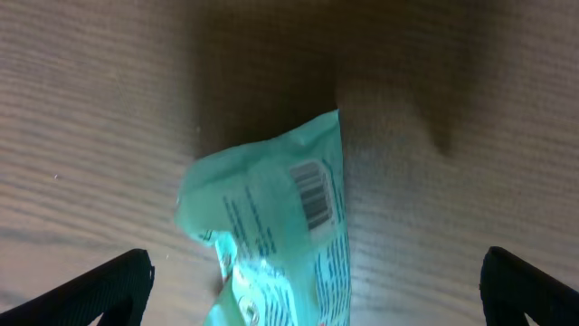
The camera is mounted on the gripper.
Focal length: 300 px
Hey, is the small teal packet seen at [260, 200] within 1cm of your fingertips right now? no
